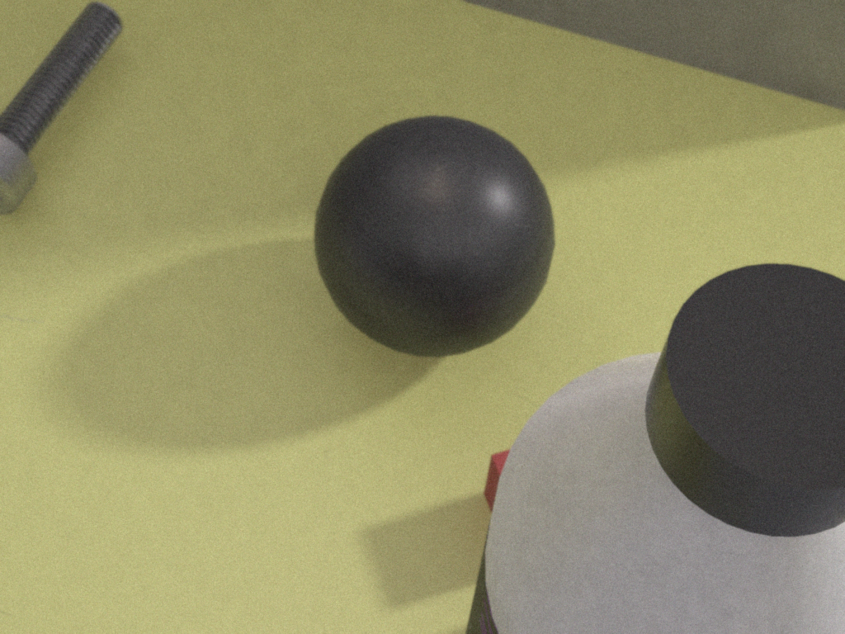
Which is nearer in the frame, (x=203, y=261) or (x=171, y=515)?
(x=171, y=515)

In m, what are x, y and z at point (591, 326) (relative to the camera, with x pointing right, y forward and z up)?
(0.043, 0.337, -0.002)

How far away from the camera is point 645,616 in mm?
170

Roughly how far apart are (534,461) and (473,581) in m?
0.117

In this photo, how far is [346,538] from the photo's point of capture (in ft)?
0.995

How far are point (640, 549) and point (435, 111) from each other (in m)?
0.224

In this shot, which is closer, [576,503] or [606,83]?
[576,503]

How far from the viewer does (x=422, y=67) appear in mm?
382

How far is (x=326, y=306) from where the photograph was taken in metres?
0.337

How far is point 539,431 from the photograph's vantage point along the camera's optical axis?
0.194m

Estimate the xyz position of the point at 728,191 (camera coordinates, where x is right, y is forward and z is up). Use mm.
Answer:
(83, 362, 34)

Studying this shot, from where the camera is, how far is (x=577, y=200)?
1.176ft

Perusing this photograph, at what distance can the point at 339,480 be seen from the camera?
31.1 centimetres

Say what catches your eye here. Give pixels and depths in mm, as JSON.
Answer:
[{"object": "bolt", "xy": [50, 97], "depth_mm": 349}]

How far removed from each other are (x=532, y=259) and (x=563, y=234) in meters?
0.057

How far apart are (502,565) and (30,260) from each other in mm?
195

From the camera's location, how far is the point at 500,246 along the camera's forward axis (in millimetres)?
290

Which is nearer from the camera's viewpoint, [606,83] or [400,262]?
[400,262]
